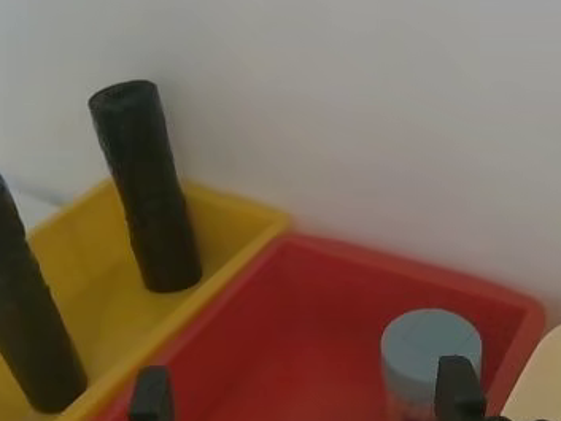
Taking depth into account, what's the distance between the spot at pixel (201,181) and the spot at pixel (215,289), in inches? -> About 5.1 inches
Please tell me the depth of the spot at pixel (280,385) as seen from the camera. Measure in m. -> About 0.396 metres
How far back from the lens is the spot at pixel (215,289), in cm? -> About 38.3 centimetres
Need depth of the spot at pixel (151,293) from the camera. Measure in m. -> About 0.492 metres
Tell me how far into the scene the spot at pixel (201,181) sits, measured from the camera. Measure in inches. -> About 19.3 inches
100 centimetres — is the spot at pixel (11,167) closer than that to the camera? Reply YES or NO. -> YES
